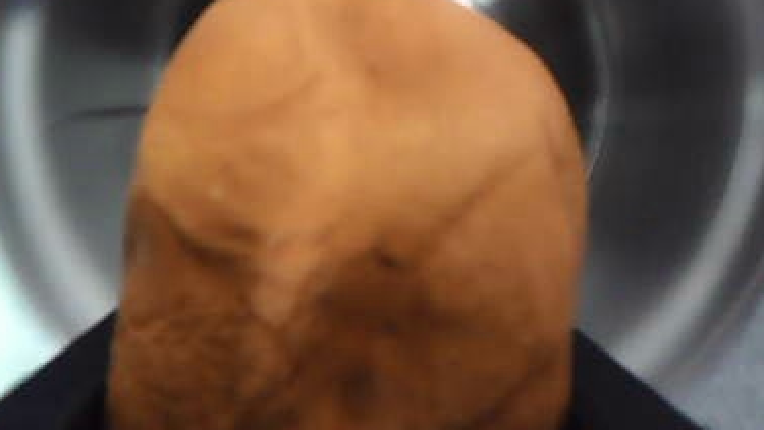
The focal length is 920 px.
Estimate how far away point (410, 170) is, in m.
0.088
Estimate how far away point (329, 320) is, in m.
0.085
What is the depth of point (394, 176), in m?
0.088
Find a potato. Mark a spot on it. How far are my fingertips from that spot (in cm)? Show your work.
Where the fingertips would meet: pixel (323, 321), depth ≈ 12.3 cm
Potato: pixel (351, 267), depth ≈ 8.6 cm
Ahead = object depth - fingertip depth = 8.6 - 12.3 = -3.7 cm
Right of the fingertips ≈ 0.2 cm
Down from the fingertips ≈ -1.4 cm
Distance = √(ahead² + right² + down²) = √((-3.7)² + 0.2² + (-1.4)²) = 4.0 cm
